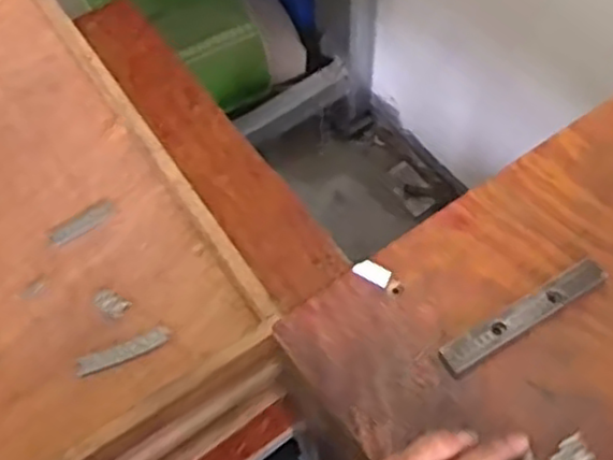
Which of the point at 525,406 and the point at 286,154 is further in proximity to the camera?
the point at 286,154

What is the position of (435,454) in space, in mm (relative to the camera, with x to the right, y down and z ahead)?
(60, 104, 358)

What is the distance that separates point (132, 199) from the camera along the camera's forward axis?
1.790 feet

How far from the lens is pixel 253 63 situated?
1209mm

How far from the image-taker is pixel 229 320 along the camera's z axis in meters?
0.502

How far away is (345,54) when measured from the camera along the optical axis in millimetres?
1233

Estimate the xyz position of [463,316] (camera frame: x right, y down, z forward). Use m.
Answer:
(0.085, 0.046, 0.409)

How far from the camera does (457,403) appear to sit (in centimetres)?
38.5

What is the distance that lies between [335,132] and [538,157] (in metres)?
0.929

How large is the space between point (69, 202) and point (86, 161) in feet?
0.115

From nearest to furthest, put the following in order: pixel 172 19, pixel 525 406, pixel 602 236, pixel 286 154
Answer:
pixel 525 406 → pixel 602 236 → pixel 172 19 → pixel 286 154

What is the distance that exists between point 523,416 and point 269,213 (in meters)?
0.359

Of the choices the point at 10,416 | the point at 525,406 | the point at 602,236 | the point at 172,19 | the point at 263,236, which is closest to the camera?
the point at 525,406

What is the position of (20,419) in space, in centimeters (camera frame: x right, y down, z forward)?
(-17.0, 11.3, 47.1)

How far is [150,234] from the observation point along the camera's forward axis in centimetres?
52.9

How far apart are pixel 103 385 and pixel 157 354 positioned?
0.036 metres

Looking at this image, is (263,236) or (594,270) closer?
(594,270)

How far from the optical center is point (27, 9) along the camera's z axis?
2.096ft

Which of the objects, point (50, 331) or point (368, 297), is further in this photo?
point (50, 331)

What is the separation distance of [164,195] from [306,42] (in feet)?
2.696

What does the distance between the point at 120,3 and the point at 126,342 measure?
1.615ft

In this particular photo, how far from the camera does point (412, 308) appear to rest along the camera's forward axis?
41.1cm

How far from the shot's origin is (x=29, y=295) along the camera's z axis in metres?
0.512
